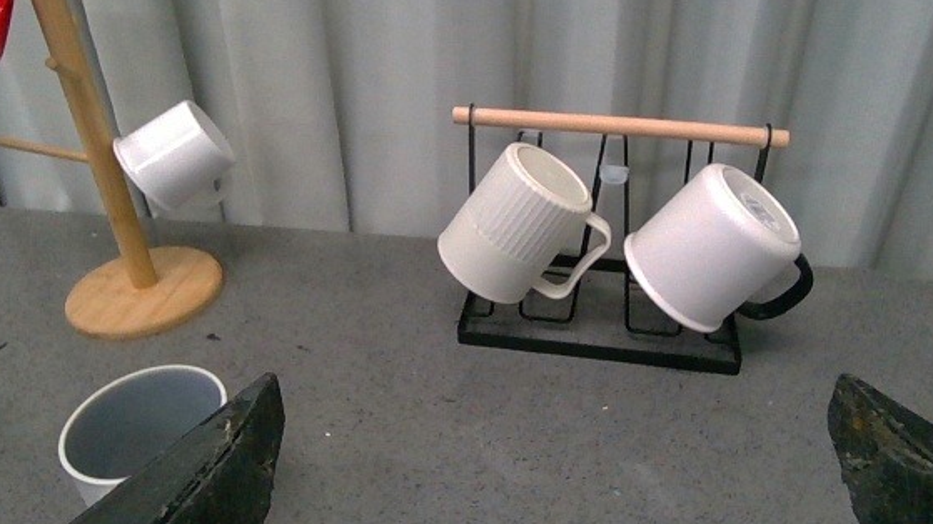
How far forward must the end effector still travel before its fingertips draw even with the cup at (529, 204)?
about 0.331 m

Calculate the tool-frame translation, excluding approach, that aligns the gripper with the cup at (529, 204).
0.019 m right; 0.136 m down

